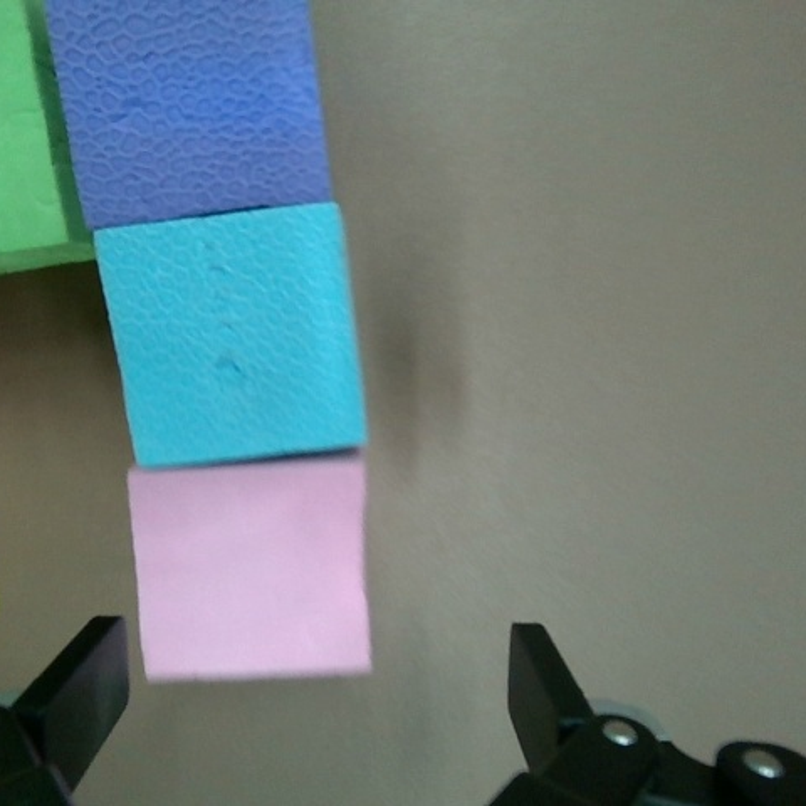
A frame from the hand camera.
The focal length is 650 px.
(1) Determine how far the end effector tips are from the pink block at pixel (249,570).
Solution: Looks like 29 millimetres.
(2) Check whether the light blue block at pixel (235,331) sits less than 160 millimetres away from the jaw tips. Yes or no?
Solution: yes
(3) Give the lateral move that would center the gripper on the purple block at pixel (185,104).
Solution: Just about 30 millimetres left.
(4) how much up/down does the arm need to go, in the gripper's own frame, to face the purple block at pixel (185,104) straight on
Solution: You need 133 millimetres up.
